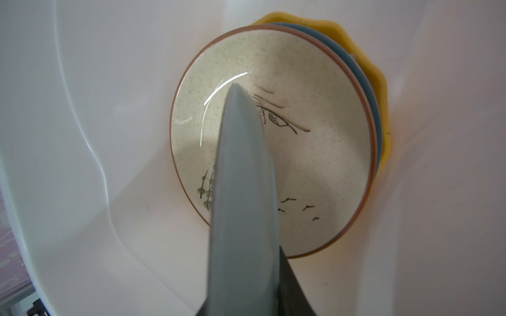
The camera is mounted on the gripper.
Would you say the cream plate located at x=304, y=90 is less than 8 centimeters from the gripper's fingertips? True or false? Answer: False
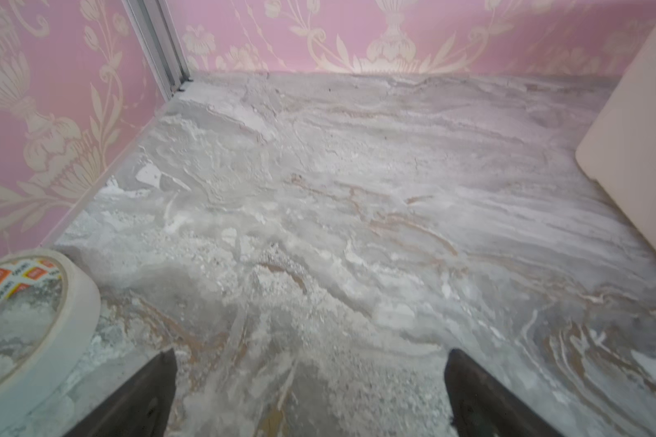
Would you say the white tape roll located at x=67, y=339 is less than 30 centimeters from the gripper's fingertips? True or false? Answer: True
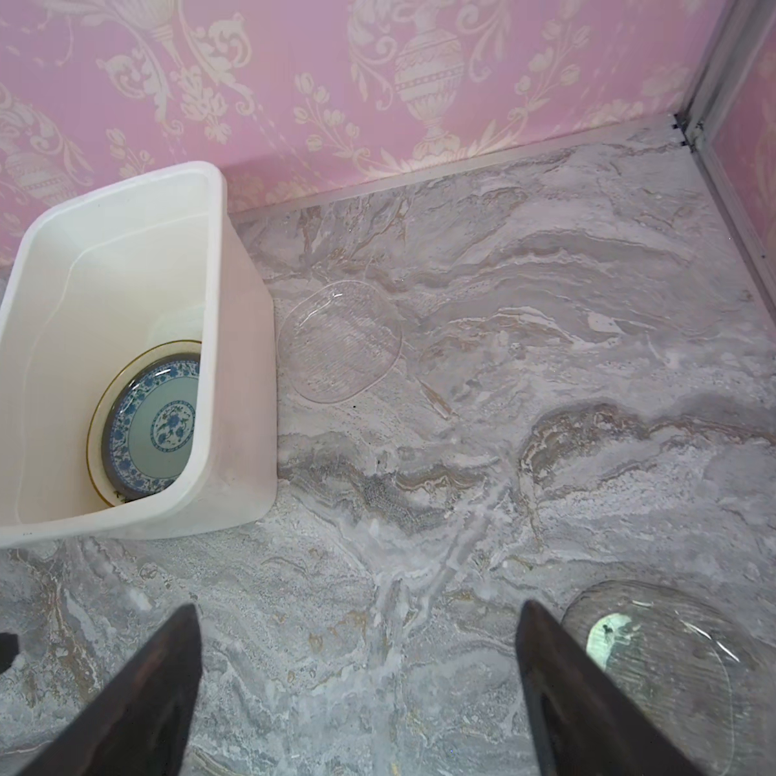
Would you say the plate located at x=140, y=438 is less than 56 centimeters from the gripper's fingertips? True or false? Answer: True
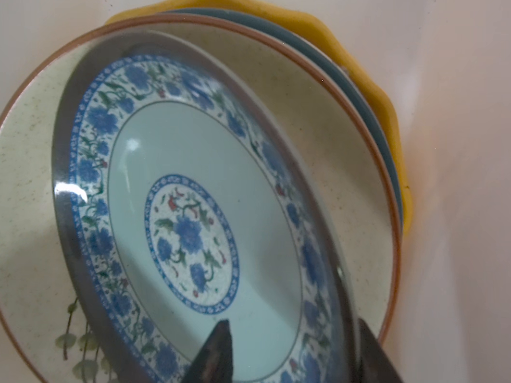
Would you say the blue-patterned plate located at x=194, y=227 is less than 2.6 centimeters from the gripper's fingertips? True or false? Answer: False
